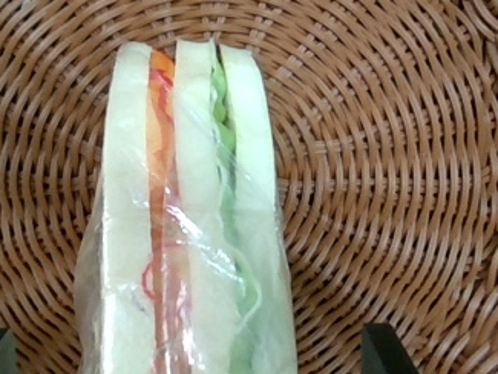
Up/down to aim the fingers at the sandwich seen at [187, 261] (camera frame)	up
